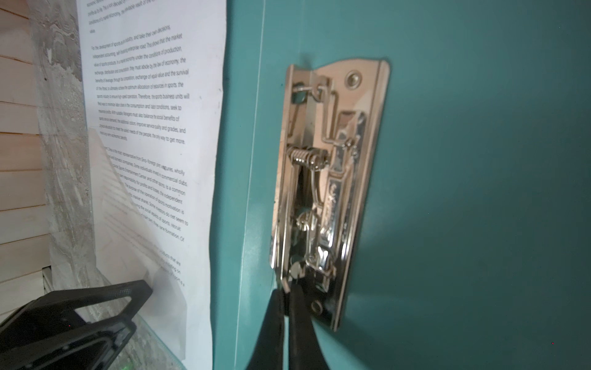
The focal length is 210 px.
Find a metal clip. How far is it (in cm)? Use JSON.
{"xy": [331, 124], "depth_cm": 7.6}
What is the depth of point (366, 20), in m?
0.070
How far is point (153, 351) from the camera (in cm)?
19.3
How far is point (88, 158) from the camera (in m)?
0.231
